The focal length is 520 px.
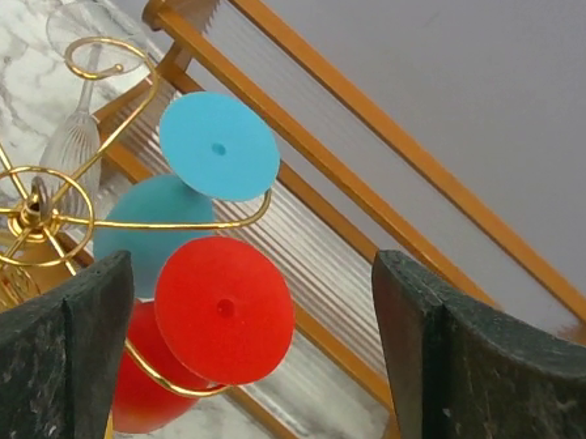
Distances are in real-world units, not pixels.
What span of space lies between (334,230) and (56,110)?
38.5 centimetres

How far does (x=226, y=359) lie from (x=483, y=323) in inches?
6.71

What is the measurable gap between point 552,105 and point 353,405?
1.377ft

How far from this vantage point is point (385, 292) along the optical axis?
0.13 metres

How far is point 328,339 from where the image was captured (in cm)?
49.6

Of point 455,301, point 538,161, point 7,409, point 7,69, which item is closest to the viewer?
point 7,409

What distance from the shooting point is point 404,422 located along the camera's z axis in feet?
0.39

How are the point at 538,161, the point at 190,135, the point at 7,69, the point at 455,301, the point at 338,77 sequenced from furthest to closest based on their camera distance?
the point at 7,69 → the point at 538,161 → the point at 338,77 → the point at 190,135 → the point at 455,301

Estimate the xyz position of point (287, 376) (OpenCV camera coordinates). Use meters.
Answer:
(-0.008, 0.190, 0.632)

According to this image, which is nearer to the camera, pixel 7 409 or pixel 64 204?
pixel 7 409

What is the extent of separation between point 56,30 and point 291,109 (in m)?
0.42

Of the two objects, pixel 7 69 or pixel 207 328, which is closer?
pixel 207 328

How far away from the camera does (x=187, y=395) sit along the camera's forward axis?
0.23m

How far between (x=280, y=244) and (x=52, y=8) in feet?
1.53

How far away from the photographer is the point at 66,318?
0.10 m

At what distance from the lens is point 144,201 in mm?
337

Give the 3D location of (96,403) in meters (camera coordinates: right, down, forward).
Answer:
(-0.044, 0.041, 0.116)

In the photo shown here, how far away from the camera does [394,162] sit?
471mm

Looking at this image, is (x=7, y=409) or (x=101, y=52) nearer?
(x=7, y=409)

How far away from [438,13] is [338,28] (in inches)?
4.73

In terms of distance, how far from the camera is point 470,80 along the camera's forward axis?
55.0 centimetres

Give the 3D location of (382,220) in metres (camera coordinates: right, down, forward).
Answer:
(0.070, 0.000, 0.408)

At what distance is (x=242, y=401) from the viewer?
579mm
